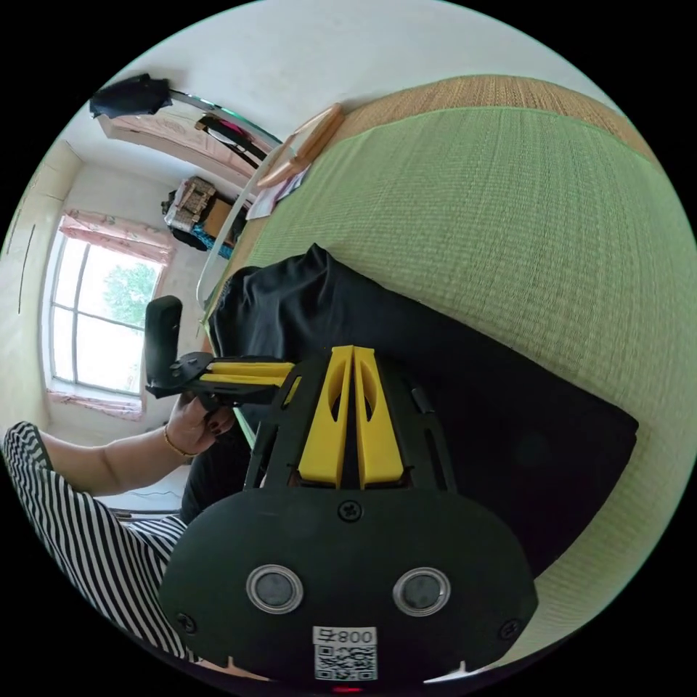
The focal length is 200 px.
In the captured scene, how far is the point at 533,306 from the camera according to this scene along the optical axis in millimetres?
134

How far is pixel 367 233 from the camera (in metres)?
0.28

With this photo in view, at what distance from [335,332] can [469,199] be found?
0.795 feet

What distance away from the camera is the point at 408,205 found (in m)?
0.24

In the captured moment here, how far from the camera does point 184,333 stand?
2.56 meters

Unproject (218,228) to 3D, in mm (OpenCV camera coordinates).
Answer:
(-1538, -1455, 1776)

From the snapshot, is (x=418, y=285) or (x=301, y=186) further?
(x=301, y=186)

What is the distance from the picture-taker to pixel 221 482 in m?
0.37

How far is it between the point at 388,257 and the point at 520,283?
0.16 m

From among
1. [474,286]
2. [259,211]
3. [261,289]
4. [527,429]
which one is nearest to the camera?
[527,429]

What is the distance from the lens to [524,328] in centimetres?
13.8

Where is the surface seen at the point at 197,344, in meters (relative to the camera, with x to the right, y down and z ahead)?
(-2.532, -0.177, 2.758)

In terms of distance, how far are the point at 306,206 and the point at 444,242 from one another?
1.347 ft

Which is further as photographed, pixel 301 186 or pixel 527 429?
pixel 301 186

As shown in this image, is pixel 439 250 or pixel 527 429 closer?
pixel 527 429

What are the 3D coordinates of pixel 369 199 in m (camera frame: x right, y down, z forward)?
(0.029, -0.267, 0.290)

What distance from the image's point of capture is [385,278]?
244 millimetres

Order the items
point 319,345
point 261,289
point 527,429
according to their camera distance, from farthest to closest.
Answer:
point 261,289 → point 319,345 → point 527,429

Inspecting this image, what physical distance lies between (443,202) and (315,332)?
0.25 meters

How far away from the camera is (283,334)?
0.32m

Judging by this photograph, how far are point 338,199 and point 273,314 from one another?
0.27 meters

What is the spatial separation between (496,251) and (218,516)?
0.865ft

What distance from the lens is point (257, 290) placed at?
1.370 feet
